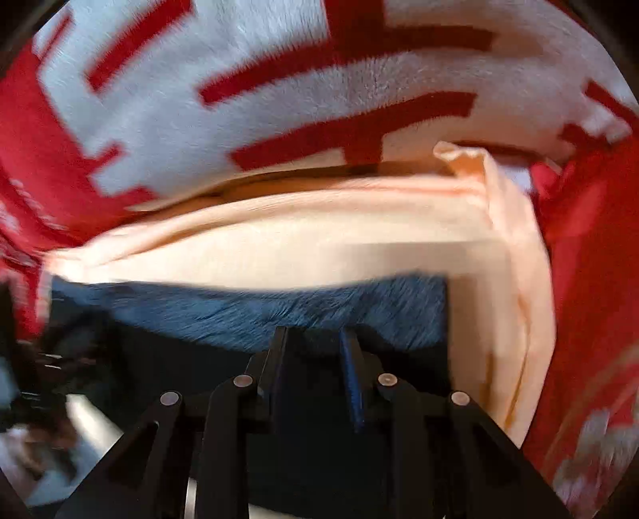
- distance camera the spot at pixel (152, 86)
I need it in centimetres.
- 6.7 cm
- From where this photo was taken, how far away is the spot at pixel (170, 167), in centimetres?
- 11.6 cm
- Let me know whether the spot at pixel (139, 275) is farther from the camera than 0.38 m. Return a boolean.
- False
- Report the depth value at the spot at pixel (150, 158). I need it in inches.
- 4.2 in
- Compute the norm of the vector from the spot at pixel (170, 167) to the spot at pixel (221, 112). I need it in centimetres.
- 5.1 cm
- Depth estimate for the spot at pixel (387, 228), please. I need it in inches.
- 5.4 in
